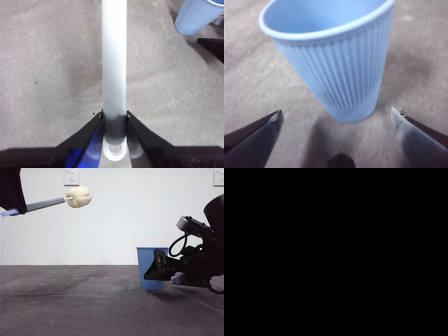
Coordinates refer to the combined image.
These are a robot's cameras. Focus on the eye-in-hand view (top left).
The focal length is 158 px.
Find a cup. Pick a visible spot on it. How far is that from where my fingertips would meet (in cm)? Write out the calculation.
Where the fingertips would meet: pixel (114, 116), depth ~ 13.3 cm
Cup: pixel (196, 15), depth ~ 30.3 cm
Ahead = object depth - fingertip depth = 30.3 - 13.3 = 17.0 cm
Right of the fingertips ~ 15.4 cm
Down from the fingertips ~ -15.7 cm
Straight-line distance = sqrt(ahead**2 + right**2 + down**2) = sqrt(17.0**2 + 15.4**2 + (-15.7)**2) = 27.8 cm
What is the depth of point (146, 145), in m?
0.080
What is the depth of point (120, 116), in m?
0.116
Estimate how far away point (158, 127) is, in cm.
30.0
